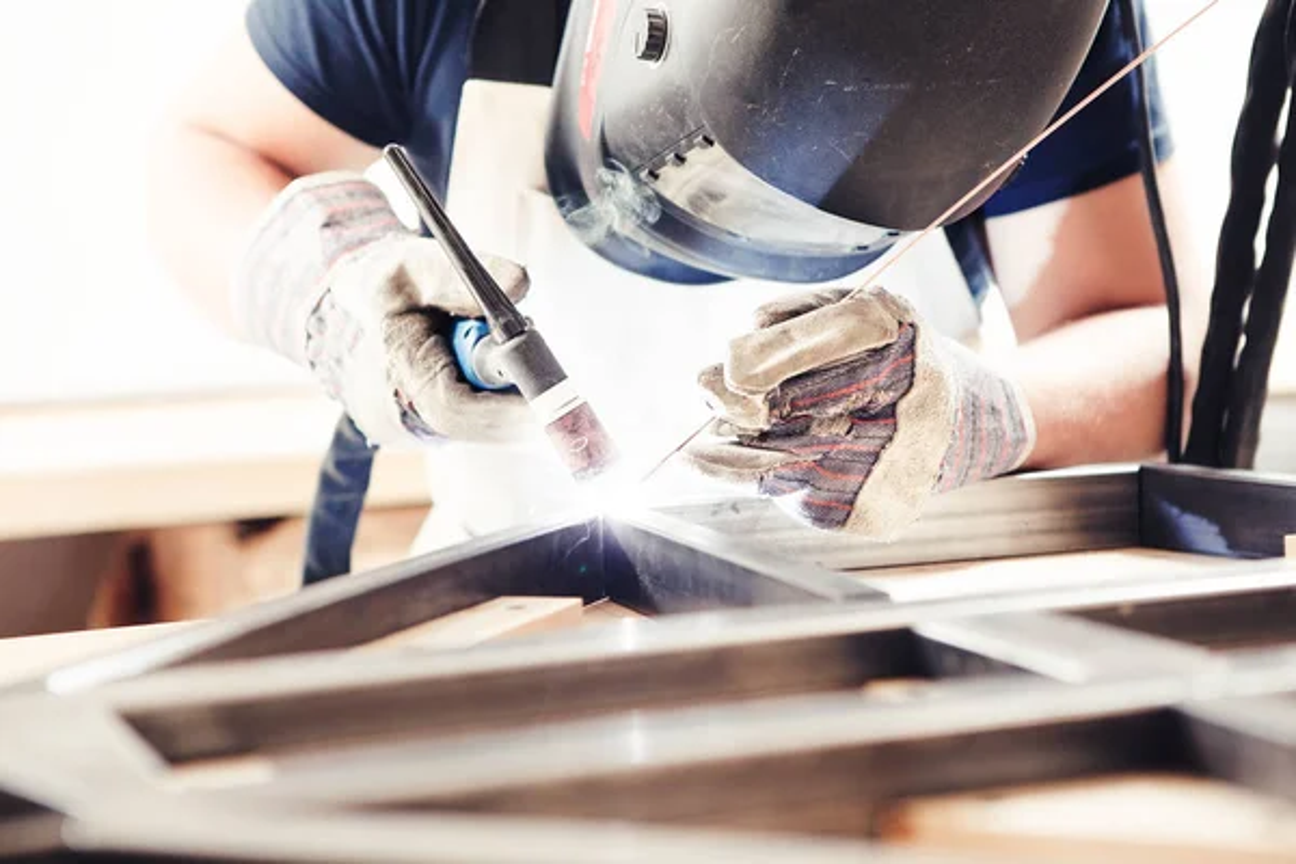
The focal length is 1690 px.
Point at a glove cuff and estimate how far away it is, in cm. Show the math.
Position in the image: (303, 255)
Endpoints: (245, 338), (361, 176)
Span in the image = sqrt((361 - 245)^2 + (338 - 176)^2) = 199 px
Real span ≈ 13.8 cm
Distance = focal length * real span / span in the image = 1690 * 13.8 / 199 = 117.2 cm
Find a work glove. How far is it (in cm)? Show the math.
Position in the image: (858, 411)
Endpoints: (707, 398), (1031, 428)
Span in the image = sqrt((1031 - 707)^2 + (428 - 398)^2) = 325 px
Real span ≈ 19.1 cm
Distance = focal length * real span / span in the image = 1690 * 19.1 / 325 = 99.3 cm
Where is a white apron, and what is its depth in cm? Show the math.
Position in the image: (605, 329)
Endpoints: (536, 325), (977, 325)
Span in the image = 977 - 536 = 441 px
Real span ≈ 36.1 cm
Distance = focal length * real span / span in the image = 1690 * 36.1 / 441 = 138.3 cm
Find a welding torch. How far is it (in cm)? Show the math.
Position in the image: (508, 344)
Endpoints: (383, 150), (599, 474)
Span in the image = sqrt((599 - 383)^2 + (474 - 150)^2) = 389 px
Real span ≈ 22.1 cm
Distance = focal length * real span / span in the image = 1690 * 22.1 / 389 = 96.0 cm
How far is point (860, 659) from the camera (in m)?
0.69
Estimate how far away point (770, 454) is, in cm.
96.4
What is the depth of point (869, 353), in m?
0.98
